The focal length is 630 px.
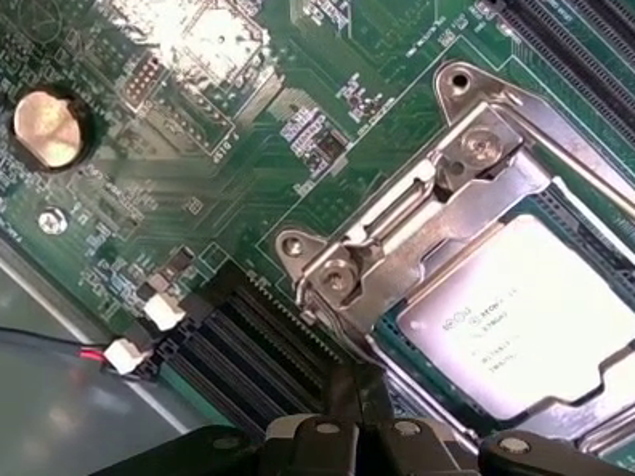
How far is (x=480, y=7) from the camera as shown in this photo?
129 millimetres

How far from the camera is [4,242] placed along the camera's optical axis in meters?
0.184

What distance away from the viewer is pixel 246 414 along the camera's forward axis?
0.181m

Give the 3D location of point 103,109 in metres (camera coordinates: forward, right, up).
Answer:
(0.161, -0.055, 0.033)

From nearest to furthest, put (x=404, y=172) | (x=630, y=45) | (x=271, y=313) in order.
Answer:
(x=630, y=45) → (x=404, y=172) → (x=271, y=313)

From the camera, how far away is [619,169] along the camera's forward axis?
0.133 m

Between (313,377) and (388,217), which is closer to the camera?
(388,217)

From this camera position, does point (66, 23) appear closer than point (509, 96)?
No

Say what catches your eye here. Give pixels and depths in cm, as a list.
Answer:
- small flat square cpu (542, 311): 14.3 cm
- green motherboard (323, 36): 14.0 cm
- bright metal retention bracket (465, 172): 13.9 cm

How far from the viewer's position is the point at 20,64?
16.2 cm

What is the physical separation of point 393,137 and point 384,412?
0.199ft

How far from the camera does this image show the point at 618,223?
13.7 centimetres

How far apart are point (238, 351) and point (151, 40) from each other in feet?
0.276

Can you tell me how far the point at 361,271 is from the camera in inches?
6.09

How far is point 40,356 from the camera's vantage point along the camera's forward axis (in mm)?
169

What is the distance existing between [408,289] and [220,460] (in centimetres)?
6.5

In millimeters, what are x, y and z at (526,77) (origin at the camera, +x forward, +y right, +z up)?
(133, 44, 34)

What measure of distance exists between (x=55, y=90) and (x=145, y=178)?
32 millimetres
